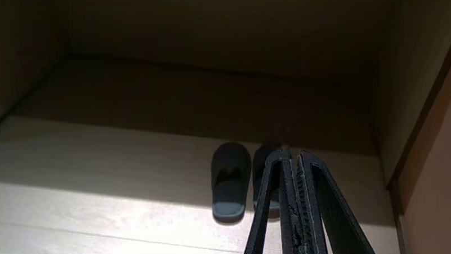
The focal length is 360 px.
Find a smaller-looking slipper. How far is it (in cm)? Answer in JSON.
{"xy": [229, 165], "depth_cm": 96.0}
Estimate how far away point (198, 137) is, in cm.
110.5
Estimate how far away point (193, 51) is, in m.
1.316
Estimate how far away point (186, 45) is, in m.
1.303
